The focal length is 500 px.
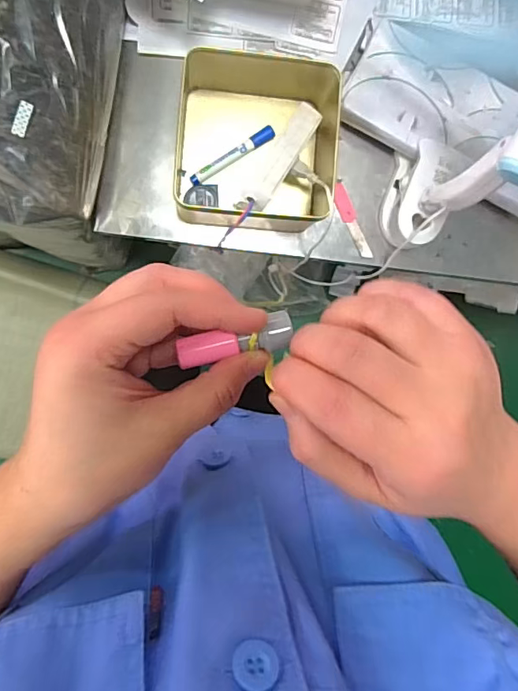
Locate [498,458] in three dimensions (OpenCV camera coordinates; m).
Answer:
(0.108, 0.049, 0.236)

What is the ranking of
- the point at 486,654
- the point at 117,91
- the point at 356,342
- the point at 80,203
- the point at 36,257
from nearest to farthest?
1. the point at 356,342
2. the point at 486,654
3. the point at 80,203
4. the point at 117,91
5. the point at 36,257

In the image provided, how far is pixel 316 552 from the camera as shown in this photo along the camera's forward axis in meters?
0.28

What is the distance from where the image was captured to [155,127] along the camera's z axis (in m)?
0.65

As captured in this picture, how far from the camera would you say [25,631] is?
227mm

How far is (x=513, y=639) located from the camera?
0.769ft

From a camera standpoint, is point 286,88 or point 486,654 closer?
point 486,654

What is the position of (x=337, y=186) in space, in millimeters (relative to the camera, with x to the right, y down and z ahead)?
(107, -224, 673)

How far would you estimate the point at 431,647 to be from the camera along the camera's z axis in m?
0.23

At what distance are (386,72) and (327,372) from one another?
598 millimetres

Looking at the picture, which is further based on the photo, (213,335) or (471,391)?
(213,335)

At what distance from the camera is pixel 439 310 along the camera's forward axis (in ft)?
0.69

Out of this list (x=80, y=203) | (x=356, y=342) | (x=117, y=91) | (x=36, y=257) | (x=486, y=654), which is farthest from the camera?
(x=36, y=257)

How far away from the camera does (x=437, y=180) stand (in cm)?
63.6

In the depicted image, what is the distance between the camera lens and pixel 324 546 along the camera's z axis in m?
0.28

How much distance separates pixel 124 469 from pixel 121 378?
0.04 meters

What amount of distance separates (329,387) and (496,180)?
423 mm

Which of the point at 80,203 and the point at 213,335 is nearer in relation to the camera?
the point at 213,335

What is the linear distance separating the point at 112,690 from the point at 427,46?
0.76 m

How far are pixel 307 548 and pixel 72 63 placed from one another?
1.745 ft

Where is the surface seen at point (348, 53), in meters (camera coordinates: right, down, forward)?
(0.124, -0.410, 0.658)

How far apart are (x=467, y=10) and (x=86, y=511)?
816 millimetres

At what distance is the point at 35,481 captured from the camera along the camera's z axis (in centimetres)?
21.6
